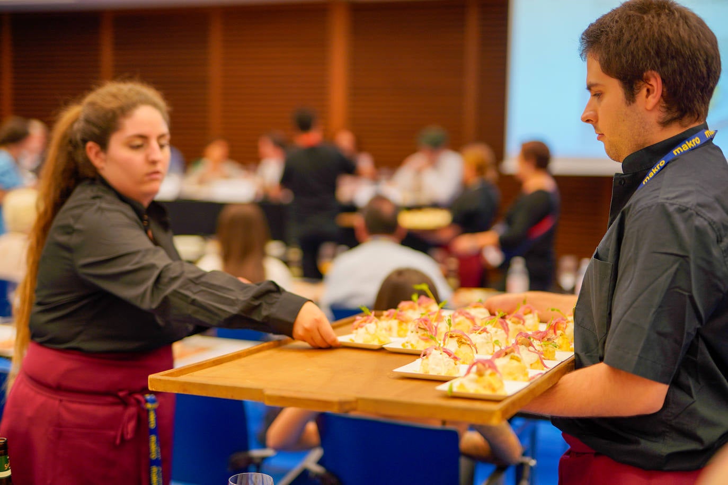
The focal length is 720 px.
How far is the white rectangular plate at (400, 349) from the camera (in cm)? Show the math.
Edge pixels: (383, 345), (423, 350)
Physical span ≈ 8.7 cm
Apparent span = sqrt((423 - 383)^2 + (350 - 345)^2) = 40 px
Distance = focal length * physical span / apparent span = 720 * 8.7 / 40 = 156.6 cm
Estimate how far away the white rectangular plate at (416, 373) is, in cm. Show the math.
Edge pixels: (396, 368), (462, 375)
Physical span ≈ 12.4 cm
Apparent span = sqrt((462 - 396)^2 + (375 - 368)^2) = 66 px
Distance = focal length * physical span / apparent span = 720 * 12.4 / 66 = 135.3 cm
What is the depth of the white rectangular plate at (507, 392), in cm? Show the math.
Edge pixels: (436, 386), (519, 391)
Physical span ≈ 13.9 cm
Apparent span = sqrt((519 - 436)^2 + (391 - 386)^2) = 83 px
Distance = focal length * physical span / apparent span = 720 * 13.9 / 83 = 120.6 cm
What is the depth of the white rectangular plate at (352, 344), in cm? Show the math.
Edge pixels: (338, 337), (391, 342)
Physical span ≈ 12.2 cm
Apparent span = sqrt((391 - 338)^2 + (342 - 337)^2) = 53 px
Distance = focal length * physical span / apparent span = 720 * 12.2 / 53 = 165.7 cm
